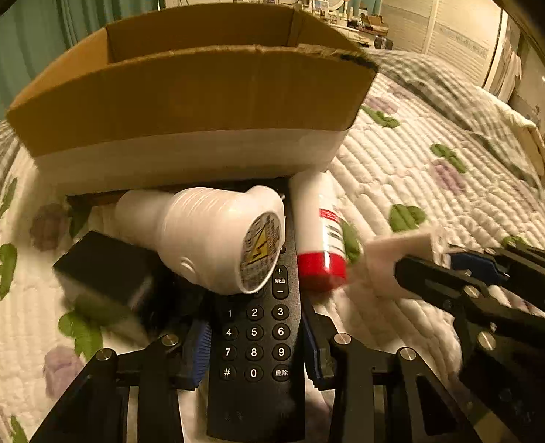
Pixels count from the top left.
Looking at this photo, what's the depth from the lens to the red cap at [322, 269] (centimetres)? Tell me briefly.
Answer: The depth is 11.4 centimeters.
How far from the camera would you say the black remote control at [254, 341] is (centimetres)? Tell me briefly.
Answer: Around 8.8 centimeters.
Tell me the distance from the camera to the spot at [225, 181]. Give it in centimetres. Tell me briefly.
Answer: Its depth is about 14.7 centimeters.
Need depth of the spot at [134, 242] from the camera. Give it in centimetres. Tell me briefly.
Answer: It's roughly 10.9 centimeters from the lens.
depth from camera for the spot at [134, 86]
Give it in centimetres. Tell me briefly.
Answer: That's 7.2 centimeters.
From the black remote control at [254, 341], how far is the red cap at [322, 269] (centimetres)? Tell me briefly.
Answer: Straight line: 5.0 centimeters.
